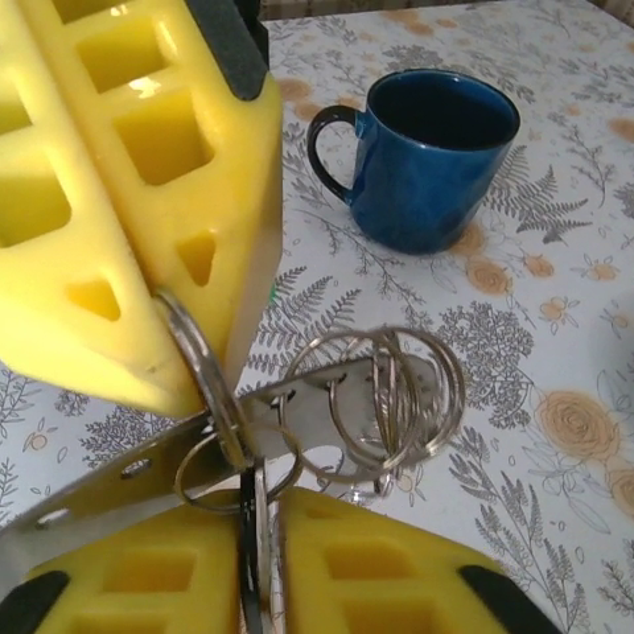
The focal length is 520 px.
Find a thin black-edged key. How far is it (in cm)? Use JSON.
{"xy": [254, 569], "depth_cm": 7.4}
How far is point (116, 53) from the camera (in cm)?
6.6
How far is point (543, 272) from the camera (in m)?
0.339
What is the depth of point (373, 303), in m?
0.317
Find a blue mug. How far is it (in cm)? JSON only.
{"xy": [429, 159], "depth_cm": 28.0}
